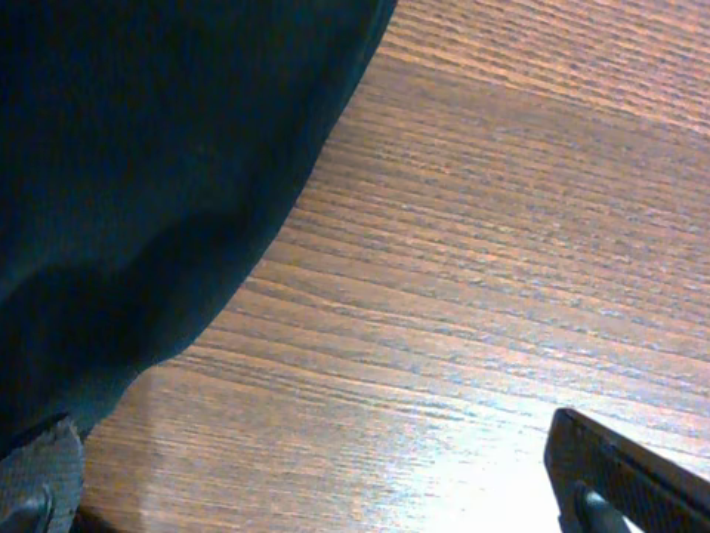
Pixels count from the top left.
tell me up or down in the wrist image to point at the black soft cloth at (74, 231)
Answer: up
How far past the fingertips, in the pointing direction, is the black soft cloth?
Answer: 48 mm
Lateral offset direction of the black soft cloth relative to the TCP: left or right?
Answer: left
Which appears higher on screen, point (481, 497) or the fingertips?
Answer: the fingertips
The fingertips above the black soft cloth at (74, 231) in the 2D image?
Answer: no
